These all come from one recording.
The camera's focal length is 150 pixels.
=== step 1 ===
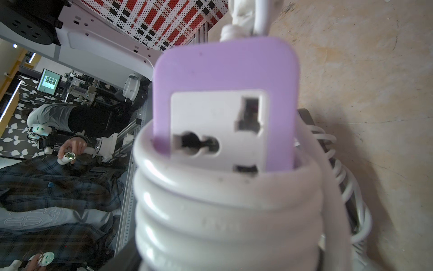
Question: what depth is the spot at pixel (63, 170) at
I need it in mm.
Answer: 837 millimetres

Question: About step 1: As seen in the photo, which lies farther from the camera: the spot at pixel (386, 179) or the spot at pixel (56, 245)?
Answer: the spot at pixel (56, 245)

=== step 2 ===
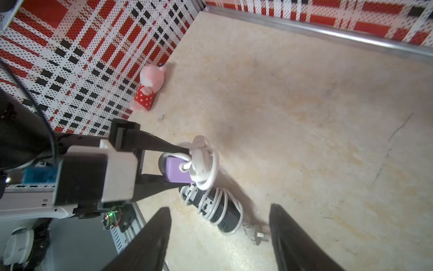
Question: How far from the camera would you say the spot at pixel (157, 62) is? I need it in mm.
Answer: 720 millimetres

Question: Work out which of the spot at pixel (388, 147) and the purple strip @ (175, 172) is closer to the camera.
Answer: the purple strip @ (175, 172)

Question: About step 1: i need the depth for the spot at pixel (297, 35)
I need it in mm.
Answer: 333 millimetres

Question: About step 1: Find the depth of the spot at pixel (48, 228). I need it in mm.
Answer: 713 millimetres

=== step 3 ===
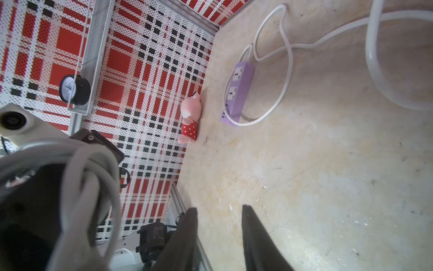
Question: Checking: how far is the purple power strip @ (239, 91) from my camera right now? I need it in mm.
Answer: 395 millimetres

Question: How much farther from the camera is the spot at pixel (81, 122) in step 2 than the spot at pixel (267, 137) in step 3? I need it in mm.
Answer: 314 millimetres

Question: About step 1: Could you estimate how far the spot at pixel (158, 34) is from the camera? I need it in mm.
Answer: 661 millimetres

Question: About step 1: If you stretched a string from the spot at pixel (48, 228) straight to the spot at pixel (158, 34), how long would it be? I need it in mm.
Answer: 980 millimetres

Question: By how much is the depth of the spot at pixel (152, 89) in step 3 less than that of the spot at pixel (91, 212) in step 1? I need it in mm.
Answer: 125 millimetres

